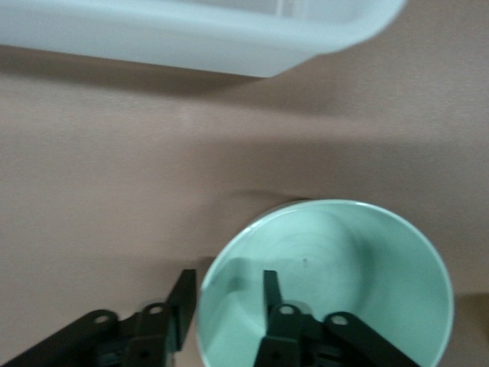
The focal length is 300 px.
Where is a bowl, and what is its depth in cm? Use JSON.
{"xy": [344, 275], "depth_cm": 18.2}
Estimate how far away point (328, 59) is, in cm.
15.7
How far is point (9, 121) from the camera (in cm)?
15.8
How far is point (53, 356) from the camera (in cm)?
9.0
